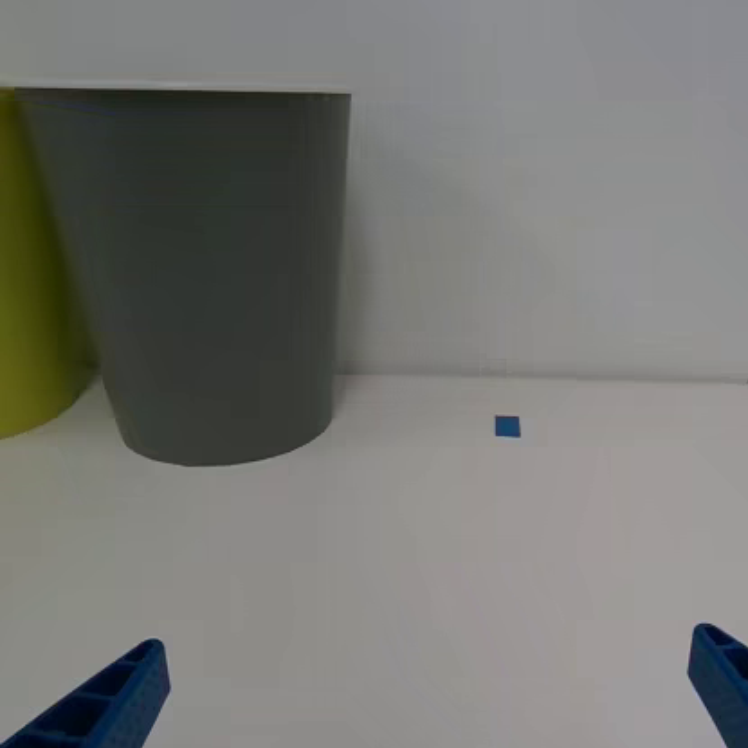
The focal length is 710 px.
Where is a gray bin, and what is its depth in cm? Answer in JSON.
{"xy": [208, 267], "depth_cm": 40.8}
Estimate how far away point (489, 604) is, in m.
0.352
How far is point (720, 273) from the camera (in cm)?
59.3
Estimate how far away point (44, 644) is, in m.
0.318
